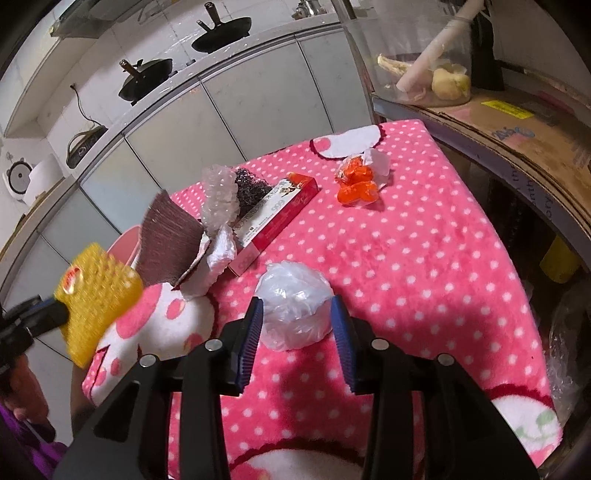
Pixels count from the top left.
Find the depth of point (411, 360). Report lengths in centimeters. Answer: Roughly 6.8 centimeters.
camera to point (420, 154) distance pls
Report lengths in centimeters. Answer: Roughly 23.8 centimeters.
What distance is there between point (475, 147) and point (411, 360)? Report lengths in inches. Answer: Roughly 11.0 inches.
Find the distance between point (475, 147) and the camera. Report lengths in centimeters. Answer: Roughly 20.0 centimeters.
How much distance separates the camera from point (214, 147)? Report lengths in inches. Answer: Roughly 32.5 inches.
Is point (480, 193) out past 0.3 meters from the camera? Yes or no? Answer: Yes.
